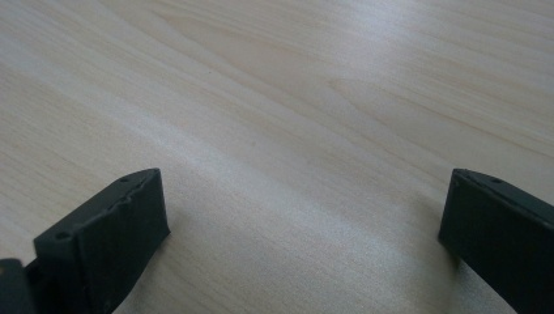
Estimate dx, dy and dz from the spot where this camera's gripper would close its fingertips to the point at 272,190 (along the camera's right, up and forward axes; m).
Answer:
(-0.011, -0.009, 0.022)

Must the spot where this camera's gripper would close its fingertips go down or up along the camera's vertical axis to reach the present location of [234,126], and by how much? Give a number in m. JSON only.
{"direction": "up", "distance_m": 0.022}

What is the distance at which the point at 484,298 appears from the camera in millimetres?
114

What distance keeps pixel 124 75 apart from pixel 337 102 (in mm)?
123

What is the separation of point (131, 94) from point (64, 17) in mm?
85

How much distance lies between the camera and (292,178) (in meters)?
0.14

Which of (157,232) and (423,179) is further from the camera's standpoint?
(423,179)

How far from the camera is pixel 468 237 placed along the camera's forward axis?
8.4 cm

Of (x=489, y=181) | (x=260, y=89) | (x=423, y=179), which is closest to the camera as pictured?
(x=489, y=181)

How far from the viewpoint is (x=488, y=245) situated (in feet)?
0.26

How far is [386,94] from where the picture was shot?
15.8cm

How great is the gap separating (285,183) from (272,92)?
0.05m

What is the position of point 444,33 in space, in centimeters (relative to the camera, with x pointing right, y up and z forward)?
(10.6, 7.8, 17.8)

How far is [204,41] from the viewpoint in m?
0.17

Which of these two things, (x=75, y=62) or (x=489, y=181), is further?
(x=75, y=62)

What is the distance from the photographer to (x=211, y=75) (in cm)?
16.4

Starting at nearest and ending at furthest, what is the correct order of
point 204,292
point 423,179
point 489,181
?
point 489,181, point 204,292, point 423,179

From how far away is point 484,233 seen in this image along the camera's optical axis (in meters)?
0.08

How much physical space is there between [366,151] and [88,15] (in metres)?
0.20

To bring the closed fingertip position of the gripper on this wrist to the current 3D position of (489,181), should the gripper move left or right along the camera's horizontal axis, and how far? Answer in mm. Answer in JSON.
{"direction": "right", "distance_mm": 52}

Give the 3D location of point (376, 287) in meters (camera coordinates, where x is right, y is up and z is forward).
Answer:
(0.041, -0.054, 0.116)

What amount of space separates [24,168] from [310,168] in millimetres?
142

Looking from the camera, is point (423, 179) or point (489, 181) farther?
point (423, 179)

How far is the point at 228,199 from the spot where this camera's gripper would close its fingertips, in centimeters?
4.0

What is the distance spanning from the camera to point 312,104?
15.5 cm

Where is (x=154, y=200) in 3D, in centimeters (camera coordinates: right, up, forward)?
(-3.7, -1.4, 8.7)

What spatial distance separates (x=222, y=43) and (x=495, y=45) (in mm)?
168
